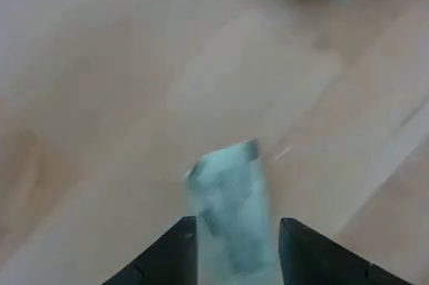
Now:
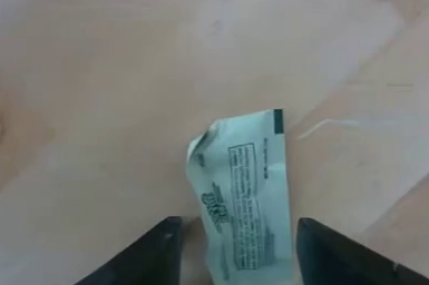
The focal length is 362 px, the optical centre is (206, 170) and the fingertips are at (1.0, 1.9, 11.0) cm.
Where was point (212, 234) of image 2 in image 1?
[209, 245]
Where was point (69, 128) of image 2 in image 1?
[92, 168]
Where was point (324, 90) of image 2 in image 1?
[286, 124]
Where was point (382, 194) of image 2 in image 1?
[347, 200]
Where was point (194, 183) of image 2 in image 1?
[192, 203]
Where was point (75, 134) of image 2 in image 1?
[97, 172]
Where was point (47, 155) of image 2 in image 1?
[76, 189]
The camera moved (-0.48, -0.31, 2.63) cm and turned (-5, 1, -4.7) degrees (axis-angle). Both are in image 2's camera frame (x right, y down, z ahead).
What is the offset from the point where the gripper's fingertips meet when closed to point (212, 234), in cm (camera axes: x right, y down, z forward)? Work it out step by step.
Match in image 1: (209, 245)
Lens distortion: small
With the camera's turn undone = (209, 245) rotated by (5, -1, 4.7) degrees = (198, 212)
Parallax in y = 212 - 234 = -22 px
Pixels from centre = 212 - 170 = 42 px
Depth = (focal length · move down - pixels from centre · move ahead) / parallax = (362 · (-0.31) - 42 · 2.63) / (-22) = (-112.22 - 110.46) / (-22) = -222.68 / (-22) = 10.1 cm
Right of the camera = (x - centre x) · depth / focal length = (212 - 206) · 10.1 / 362 = 0.2 cm
Down from the camera = (y - centre y) · depth / focal length = (234 - 170) · 10.1 / 362 = 1.8 cm
Offset = (right, down, depth) - fingertips = (0.2, 1.8, 10.1) - (1.0, 1.9, 11.0) = (-0.8, -0.1, -0.9) cm
Between the fingers? yes
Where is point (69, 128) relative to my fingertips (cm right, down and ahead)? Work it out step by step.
Match in image 1: (92, 168)
Lens distortion: small
With the camera's turn undone = (92, 168) rotated by (5, -1, 4.7) degrees = (86, 127)
Parallax in x = 86 - 69 = 17 px
Pixels from centre = 86 - 206 = -120 px
Depth = (focal length · move right - pixels from centre · move ahead) / parallax = (362 · (-0.48) - (-120) · 2.63) / 17 = (-173.76 - (-315.6)) / 17 = 141.84 / 17 = 8.3 cm
Right of the camera = (x - centre x) · depth / focal length = (69 - 206) · 8.3 / 362 = -3.1 cm
Down from the camera = (y - centre y) · depth / focal length = (128 - 170) · 8.3 / 362 = -1.0 cm
Offset = (right, down, depth) - fingertips = (-3.1, -1.0, 8.3) - (1.0, 1.9, 11.0) = (-4.1, -2.9, -2.7) cm
Between the fingers? no
